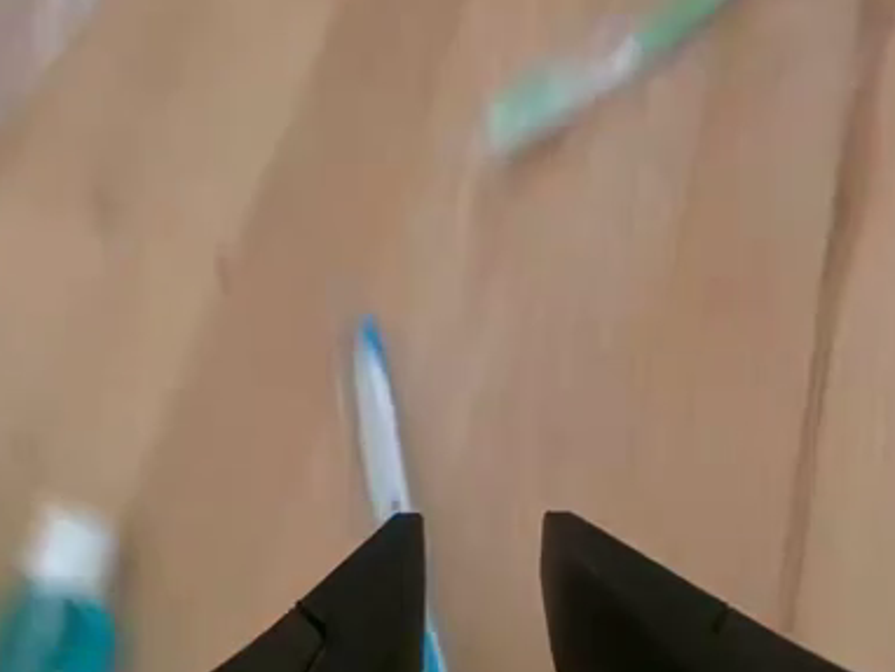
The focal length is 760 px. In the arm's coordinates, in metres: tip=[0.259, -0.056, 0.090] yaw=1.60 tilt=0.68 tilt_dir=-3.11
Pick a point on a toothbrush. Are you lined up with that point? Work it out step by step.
Toothbrush: pixel (371, 373)
Spot straight below the gripper: (446, 598)
Error right in the image ≈ -0.021 m
Error up in the image ≈ 0.065 m
Image right, in the arm's axes = (cos(yaw), sin(yaw)) = (cos(1.60), sin(1.60)) = (-0.029, 1.000)
Image up, in the arm's axes = (-sin(yaw), cos(yaw)) = (-1.000, -0.029)
Move = error right × image right + error up × image up = -0.021 × (-0.029, 1.000) + 0.065 × (-1.000, -0.029) = (-0.064, -0.023) m
Goal = tip + move = (0.259, -0.056) + (-0.064, -0.023) = (0.195, -0.079) m
Length of the move = √((-0.064)² + (-0.023)²) = 0.068 m
Lined up (within 0.02 m)? 0.068 ≥ 0.02, so no
